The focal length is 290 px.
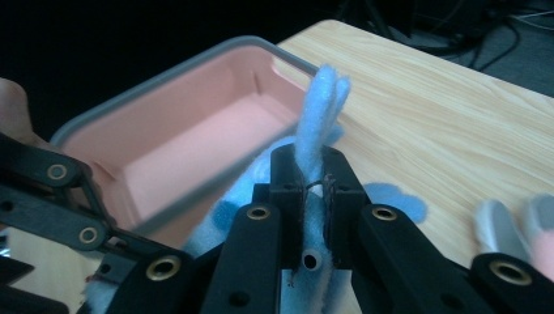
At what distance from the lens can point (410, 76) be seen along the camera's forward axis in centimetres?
39.6

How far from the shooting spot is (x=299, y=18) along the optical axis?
57.10 inches

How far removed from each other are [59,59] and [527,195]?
1.211 meters

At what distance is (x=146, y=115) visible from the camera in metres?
0.356

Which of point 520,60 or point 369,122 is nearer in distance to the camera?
point 369,122

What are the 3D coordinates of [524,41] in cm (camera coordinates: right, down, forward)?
(118.3, -55.0, 134.7)

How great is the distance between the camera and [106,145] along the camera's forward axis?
0.345m

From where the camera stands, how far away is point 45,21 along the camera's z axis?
0.859 metres

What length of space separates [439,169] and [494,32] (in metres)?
1.616

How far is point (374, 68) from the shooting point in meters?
0.424

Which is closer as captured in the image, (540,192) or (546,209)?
(546,209)

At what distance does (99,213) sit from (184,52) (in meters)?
1.230

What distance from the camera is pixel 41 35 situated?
0.871m

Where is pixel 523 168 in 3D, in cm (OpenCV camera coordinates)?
(24.1, 1.1, 27.5)

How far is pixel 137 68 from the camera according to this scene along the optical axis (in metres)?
1.090

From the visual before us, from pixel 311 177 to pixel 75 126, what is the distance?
1.073 ft

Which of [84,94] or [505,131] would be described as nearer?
[505,131]

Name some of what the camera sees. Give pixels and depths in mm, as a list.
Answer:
- pink bin (196, 131): 397 mm
